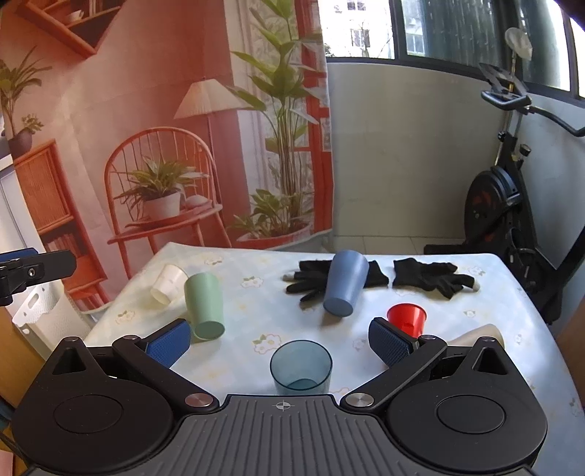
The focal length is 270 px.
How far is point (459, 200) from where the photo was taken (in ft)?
4.18

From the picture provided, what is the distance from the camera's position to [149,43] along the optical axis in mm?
569

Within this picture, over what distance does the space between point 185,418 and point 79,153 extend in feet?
3.06

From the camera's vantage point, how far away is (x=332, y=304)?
1.379 ft

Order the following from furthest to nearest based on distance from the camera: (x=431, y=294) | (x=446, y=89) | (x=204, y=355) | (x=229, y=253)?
(x=446, y=89) → (x=229, y=253) → (x=431, y=294) → (x=204, y=355)

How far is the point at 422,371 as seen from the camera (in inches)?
2.66

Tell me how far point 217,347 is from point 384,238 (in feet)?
4.25

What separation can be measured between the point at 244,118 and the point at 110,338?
2.564 feet

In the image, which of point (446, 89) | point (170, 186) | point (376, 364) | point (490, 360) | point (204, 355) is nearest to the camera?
point (490, 360)

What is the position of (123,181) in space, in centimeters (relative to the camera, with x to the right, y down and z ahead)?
(-53.1, -24.4, 76.6)

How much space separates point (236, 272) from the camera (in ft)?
1.85

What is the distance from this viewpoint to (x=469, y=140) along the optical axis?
42.61 inches

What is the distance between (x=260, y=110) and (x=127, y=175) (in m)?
0.51

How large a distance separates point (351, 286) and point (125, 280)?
0.88m

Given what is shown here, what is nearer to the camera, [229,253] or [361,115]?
[229,253]

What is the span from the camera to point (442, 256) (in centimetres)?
54.9

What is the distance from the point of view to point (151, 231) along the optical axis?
896mm

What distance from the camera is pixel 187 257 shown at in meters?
0.64

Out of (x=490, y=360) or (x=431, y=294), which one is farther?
(x=431, y=294)

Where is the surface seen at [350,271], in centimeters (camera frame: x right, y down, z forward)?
(11.1, 2.6, 44.1)

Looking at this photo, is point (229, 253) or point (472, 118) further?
point (472, 118)

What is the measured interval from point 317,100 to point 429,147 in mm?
661

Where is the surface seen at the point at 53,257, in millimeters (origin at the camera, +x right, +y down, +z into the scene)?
(-150, 1, 130)
